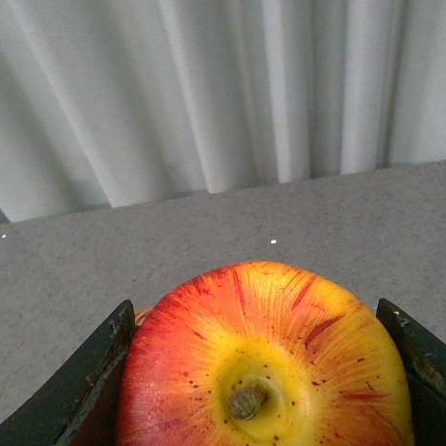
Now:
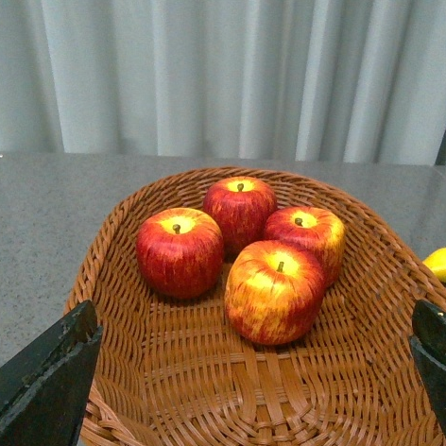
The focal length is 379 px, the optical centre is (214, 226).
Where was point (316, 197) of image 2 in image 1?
hidden
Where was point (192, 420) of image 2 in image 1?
out of view
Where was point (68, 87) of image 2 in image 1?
out of view
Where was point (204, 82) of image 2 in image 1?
[141, 114]
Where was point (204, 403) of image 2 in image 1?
out of view
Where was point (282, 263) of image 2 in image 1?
out of view
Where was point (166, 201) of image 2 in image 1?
hidden
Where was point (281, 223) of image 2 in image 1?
out of view
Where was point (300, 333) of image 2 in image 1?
out of view
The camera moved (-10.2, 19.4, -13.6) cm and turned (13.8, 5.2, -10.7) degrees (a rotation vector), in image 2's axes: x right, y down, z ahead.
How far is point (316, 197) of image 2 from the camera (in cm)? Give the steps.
Match in image 1: hidden, so can't triangulate
Depth ~ 38.7 cm
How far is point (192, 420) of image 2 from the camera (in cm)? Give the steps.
Match in image 1: out of view, so can't triangulate
Depth ~ 22.2 cm
